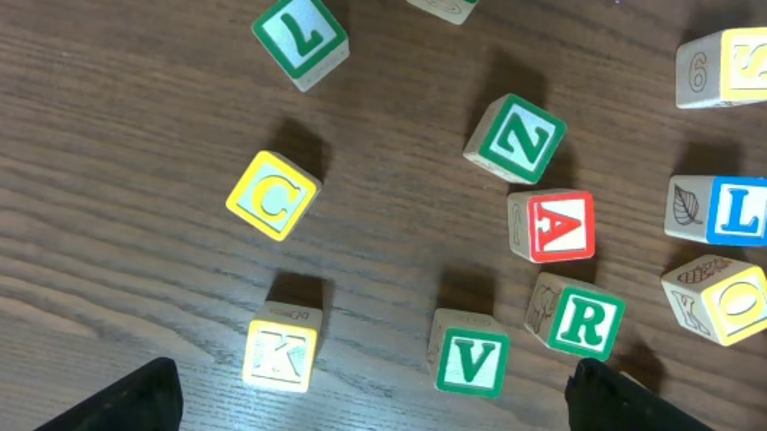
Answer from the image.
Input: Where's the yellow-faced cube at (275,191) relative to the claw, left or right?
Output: Looks like left.
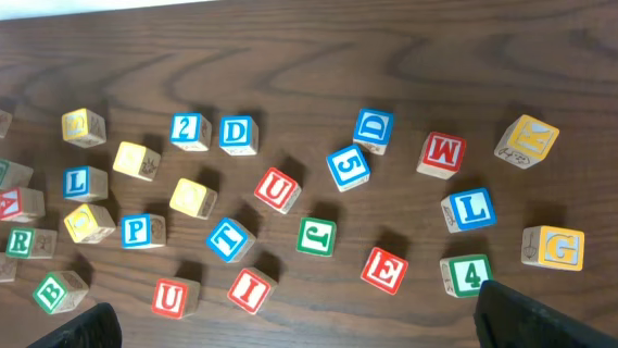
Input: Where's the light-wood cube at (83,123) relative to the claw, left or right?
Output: Looks like left.
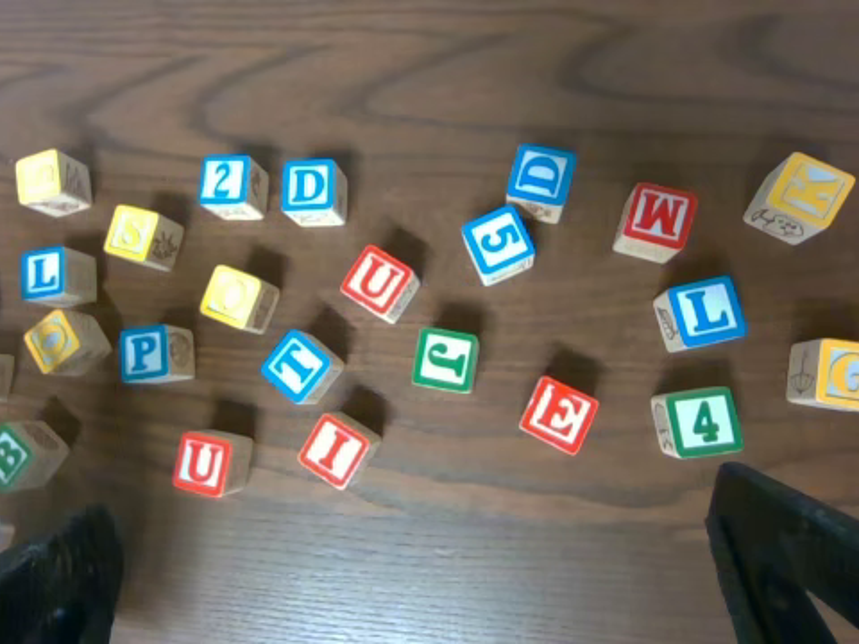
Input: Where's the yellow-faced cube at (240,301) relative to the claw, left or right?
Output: Looks like left.
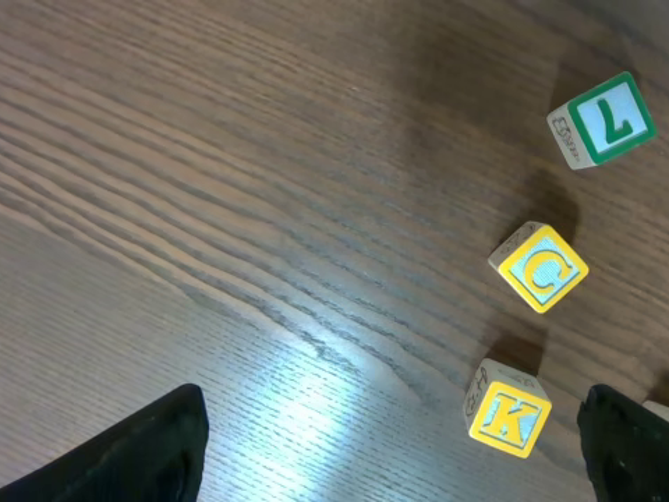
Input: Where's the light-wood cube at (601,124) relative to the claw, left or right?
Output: Looks like right.
